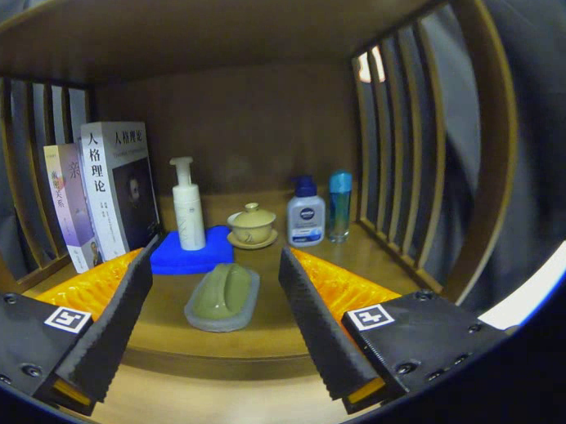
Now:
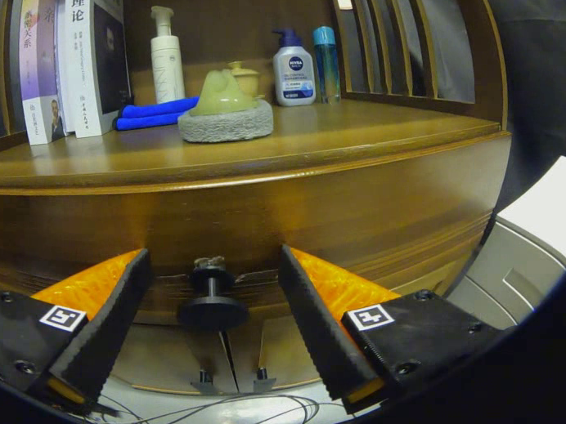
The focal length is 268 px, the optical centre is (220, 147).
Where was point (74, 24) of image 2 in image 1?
[98, 194]
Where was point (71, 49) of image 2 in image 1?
[99, 215]
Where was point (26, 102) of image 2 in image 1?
[69, 247]
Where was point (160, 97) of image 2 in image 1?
[183, 240]
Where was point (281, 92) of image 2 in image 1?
[291, 237]
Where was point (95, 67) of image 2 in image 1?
[123, 228]
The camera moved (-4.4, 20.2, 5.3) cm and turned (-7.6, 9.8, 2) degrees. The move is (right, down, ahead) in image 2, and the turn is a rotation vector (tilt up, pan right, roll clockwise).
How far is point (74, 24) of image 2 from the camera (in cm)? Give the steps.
In image 1: (98, 194)
Lens distortion: too large to triangulate
Depth by eye ~ 25.3 cm
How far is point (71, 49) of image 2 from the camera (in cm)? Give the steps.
In image 1: (99, 215)
Lens distortion: too large to triangulate
Depth by eye ~ 26.0 cm
